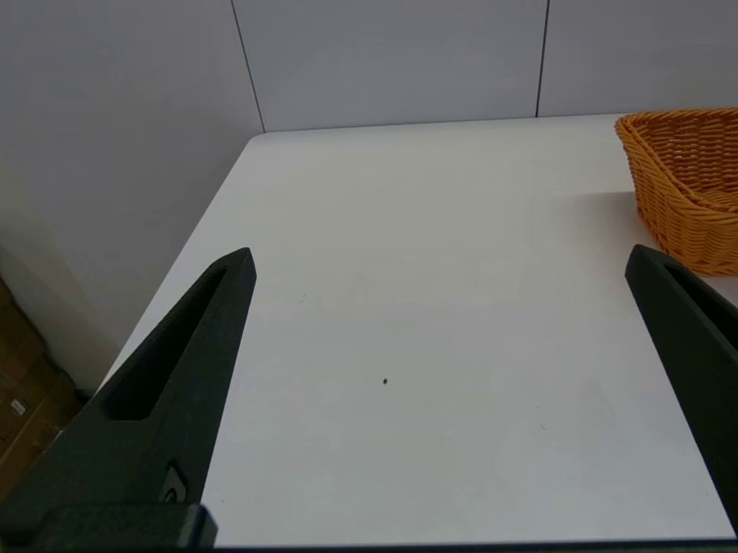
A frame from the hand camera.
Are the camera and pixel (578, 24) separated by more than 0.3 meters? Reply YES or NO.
YES

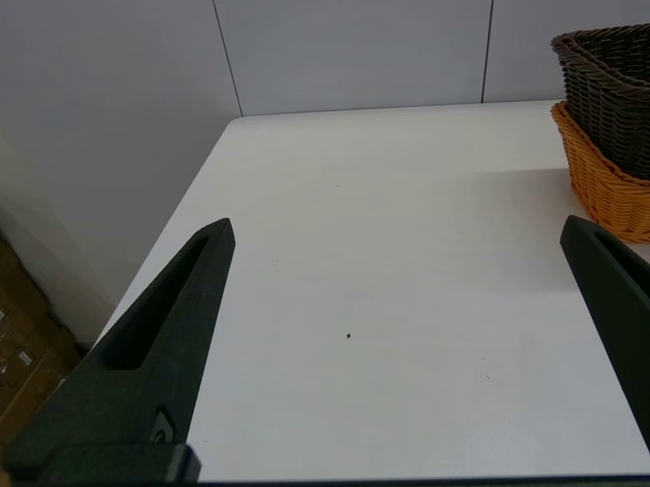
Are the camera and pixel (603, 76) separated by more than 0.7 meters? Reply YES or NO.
NO

